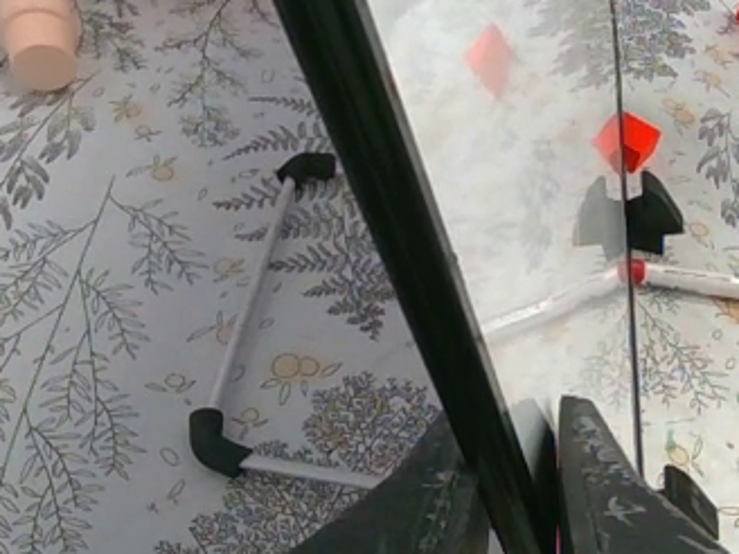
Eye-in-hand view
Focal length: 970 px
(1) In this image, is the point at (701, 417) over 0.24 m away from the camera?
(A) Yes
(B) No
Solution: A
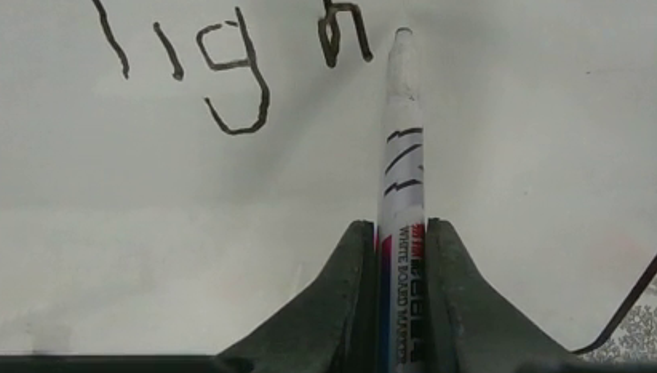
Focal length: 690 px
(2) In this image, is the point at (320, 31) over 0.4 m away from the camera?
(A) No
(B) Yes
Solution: A
